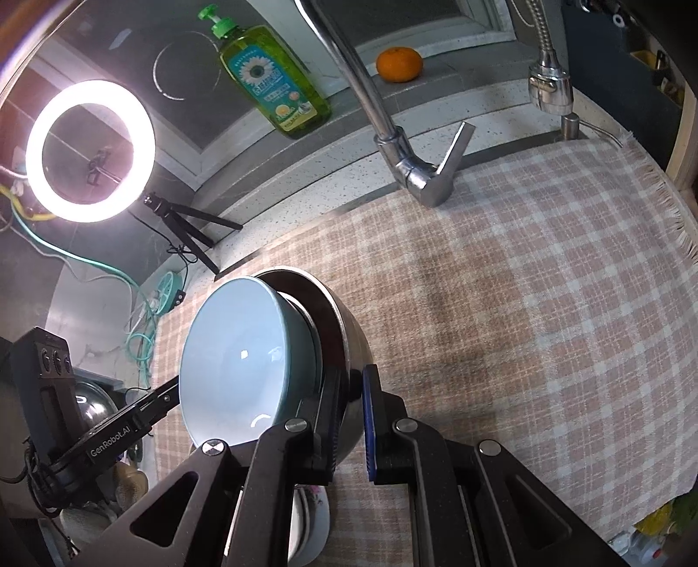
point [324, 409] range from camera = 89 millimetres
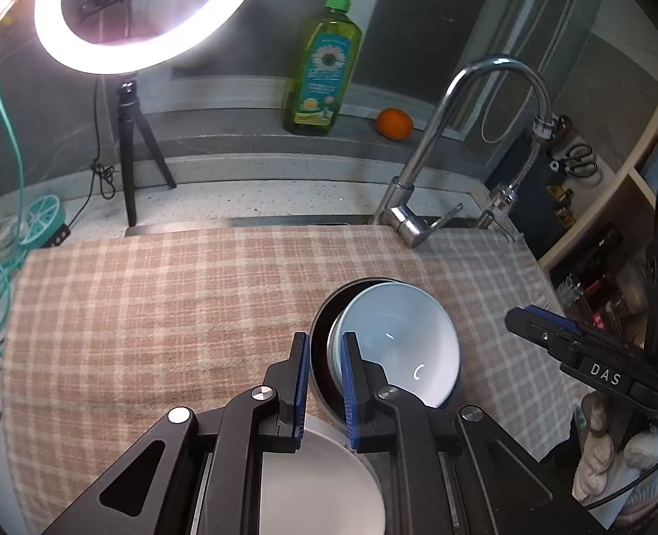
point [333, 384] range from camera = 192 millimetres
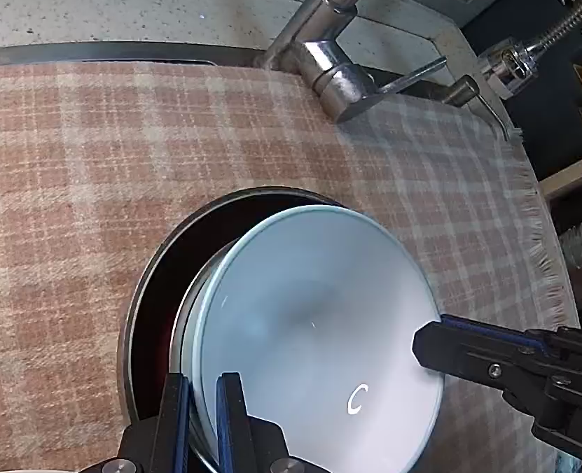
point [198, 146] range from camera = 256 millimetres
